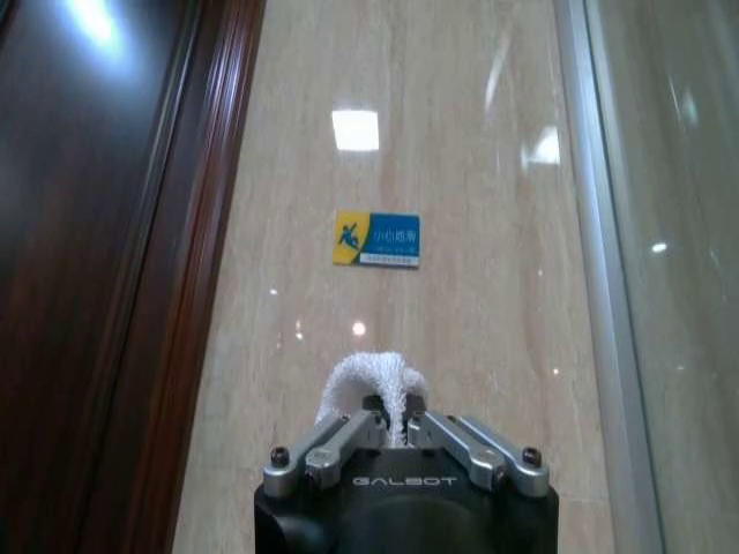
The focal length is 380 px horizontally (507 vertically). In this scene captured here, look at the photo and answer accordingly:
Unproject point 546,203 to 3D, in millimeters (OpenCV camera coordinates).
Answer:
(244, -87, 531)

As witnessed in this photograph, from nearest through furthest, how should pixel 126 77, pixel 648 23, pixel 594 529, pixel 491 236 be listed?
1. pixel 594 529
2. pixel 491 236
3. pixel 648 23
4. pixel 126 77

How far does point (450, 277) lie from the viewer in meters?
0.502

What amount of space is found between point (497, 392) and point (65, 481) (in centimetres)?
60.8

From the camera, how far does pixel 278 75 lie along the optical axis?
603 mm

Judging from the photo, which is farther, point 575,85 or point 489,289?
point 575,85

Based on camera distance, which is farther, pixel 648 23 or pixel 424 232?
pixel 648 23

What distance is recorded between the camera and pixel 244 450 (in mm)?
445

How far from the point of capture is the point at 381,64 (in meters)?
0.609

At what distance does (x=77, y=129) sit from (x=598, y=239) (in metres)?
0.891

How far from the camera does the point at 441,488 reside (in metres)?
0.123

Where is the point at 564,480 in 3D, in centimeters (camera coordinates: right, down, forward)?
(21.8, 17.0, 43.1)

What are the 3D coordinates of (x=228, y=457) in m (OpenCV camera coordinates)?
(-0.175, 0.154, 0.443)

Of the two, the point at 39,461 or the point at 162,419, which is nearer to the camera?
the point at 162,419

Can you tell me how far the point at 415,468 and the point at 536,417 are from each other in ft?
1.215

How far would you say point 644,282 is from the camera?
1.562 ft

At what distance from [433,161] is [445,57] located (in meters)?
0.157

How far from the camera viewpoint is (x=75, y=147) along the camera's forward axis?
0.683 metres

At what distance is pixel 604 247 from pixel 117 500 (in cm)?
70.9

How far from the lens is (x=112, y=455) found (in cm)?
53.9

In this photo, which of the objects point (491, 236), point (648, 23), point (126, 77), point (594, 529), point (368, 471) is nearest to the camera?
point (368, 471)

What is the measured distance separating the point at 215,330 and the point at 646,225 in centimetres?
58.3

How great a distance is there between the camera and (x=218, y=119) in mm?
564
